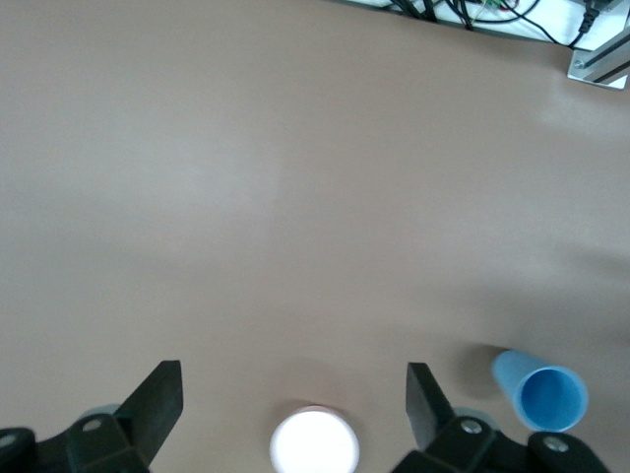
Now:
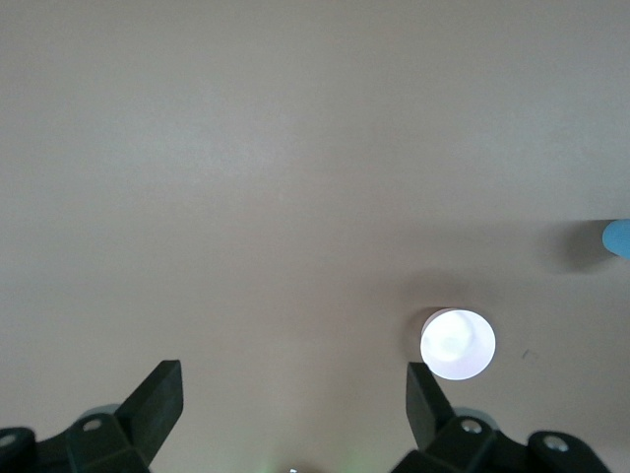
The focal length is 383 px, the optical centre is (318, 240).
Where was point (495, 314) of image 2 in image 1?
[365, 425]
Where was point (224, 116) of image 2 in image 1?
[132, 155]
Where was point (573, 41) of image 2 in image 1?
[491, 159]
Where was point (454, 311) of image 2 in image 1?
[320, 412]
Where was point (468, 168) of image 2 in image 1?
[365, 262]
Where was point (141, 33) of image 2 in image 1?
[70, 57]
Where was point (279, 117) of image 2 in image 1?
[185, 168]
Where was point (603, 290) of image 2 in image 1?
hidden
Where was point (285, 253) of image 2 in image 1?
[162, 307]
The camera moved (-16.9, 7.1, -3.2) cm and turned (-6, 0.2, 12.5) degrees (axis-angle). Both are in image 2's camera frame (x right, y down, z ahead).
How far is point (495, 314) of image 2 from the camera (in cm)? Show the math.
Match in image 1: (365, 425)
Lens distortion: small
Without the rotation = (365, 425) rotated by (6, -0.2, -12.5) degrees = (395, 364)
Shift in x = 395 − 495 = -100 px
Pixels from centre = 395 − 318 = 77 px
Depth = (focal length × move right − pixels from centre × move ahead) ÷ shift = (383 × (-16.9) − 77 × (-3.2)) ÷ (-100) = (-6472.7 − (-246.4)) ÷ (-100) = -6226.3 ÷ (-100) = 62.3 cm
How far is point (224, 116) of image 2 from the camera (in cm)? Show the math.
Match in image 1: (132, 155)
Lens distortion: small
Without the rotation = (132, 155) rotated by (6, -0.2, -12.5) degrees = (107, 156)
Shift in x = 107 − 224 = -117 px
Pixels from centre = 107 − 318 = -211 px
Depth = (focal length × move right − pixels from centre × move ahead) ÷ shift = (383 × (-16.9) − (-211) × (-3.2)) ÷ (-117) = (-6472.7 − 675.2) ÷ (-117) = -7147.9 ÷ (-117) = 61.1 cm
